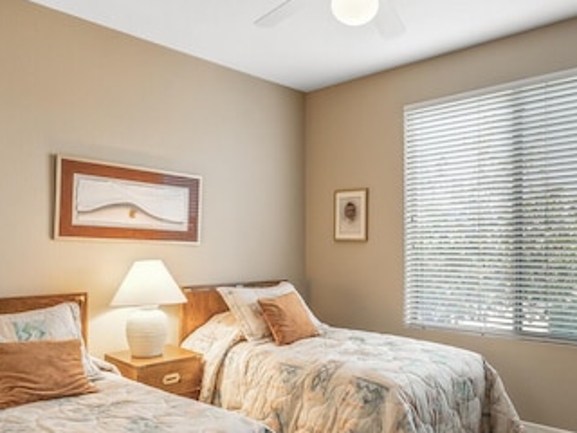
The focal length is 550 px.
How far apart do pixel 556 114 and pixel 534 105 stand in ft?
0.57

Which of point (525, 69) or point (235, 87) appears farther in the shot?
point (235, 87)

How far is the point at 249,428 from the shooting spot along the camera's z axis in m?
2.18

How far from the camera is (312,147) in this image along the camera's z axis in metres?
5.17

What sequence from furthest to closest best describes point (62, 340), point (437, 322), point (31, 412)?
point (437, 322)
point (62, 340)
point (31, 412)

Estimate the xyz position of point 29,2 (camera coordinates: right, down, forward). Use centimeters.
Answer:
(-151, -125, 358)

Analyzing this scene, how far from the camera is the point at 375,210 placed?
4.64 meters

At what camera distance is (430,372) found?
2.98 metres

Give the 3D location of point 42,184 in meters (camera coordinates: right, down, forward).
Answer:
(-1.48, -0.18, 3.59)

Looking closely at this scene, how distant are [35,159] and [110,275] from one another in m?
0.86

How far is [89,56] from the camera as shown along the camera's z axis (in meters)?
3.83

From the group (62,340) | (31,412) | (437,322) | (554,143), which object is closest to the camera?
(31,412)

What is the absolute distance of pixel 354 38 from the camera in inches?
156

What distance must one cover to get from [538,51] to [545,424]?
99.6 inches

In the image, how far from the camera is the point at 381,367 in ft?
9.79

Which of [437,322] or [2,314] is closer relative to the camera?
[2,314]

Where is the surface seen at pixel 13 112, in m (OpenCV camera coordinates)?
(-1.59, -0.59, 3.49)

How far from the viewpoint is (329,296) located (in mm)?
4960

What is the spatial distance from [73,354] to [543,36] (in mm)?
3439

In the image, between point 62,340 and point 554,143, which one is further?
point 554,143

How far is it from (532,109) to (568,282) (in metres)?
1.21

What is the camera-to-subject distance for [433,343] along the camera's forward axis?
380 cm

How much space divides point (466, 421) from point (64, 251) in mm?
2699
